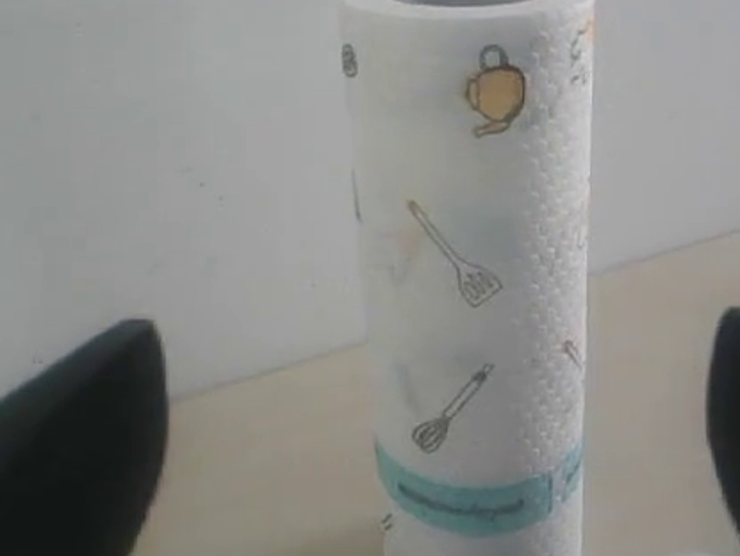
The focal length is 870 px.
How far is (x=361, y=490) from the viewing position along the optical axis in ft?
1.411

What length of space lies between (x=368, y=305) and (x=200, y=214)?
0.179 meters

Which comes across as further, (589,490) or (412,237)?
(589,490)

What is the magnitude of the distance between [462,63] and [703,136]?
1.310 feet

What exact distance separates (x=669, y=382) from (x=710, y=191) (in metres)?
0.185

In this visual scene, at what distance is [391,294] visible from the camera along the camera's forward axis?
29.0 cm

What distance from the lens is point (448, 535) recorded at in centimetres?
32.4

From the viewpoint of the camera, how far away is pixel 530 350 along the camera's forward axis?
28.7cm

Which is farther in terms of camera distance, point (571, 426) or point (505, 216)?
point (571, 426)

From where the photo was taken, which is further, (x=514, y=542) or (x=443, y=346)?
(x=514, y=542)

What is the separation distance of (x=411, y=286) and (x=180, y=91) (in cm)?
20.0

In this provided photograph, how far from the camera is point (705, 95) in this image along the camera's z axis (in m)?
0.564

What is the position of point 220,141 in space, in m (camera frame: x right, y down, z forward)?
(-0.075, -0.069, 0.445)

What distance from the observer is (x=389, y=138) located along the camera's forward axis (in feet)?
0.851

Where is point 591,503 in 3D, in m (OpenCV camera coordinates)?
(0.101, 0.102, 0.410)

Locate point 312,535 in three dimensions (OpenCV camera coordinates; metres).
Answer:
(-0.024, 0.112, 0.407)

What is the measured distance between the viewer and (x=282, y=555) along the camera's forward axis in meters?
0.400

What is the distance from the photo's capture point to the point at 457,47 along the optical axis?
0.236 metres

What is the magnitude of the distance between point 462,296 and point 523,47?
3.20 inches

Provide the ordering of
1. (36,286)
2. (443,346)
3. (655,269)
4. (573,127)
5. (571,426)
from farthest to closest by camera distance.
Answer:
(655,269), (36,286), (571,426), (443,346), (573,127)

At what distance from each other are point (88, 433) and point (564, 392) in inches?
8.98

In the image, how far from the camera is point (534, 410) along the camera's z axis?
30.0 cm

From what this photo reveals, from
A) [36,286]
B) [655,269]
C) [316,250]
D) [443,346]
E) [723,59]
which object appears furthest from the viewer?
[655,269]
